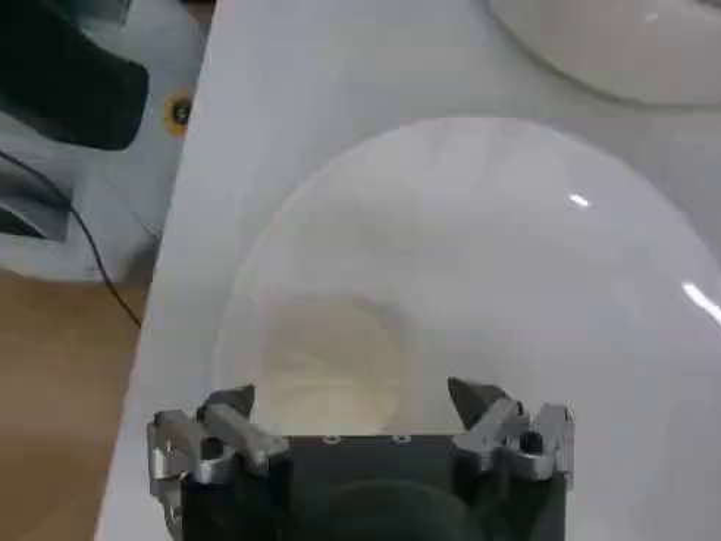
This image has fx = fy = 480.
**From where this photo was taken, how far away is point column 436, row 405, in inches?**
11.0 inches

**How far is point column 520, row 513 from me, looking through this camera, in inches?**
4.7 inches

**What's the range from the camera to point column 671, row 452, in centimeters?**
28.5 centimeters

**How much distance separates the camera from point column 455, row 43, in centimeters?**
33.5 centimeters

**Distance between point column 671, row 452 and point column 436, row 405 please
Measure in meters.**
0.140 meters

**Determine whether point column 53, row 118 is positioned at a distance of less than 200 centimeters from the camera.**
yes

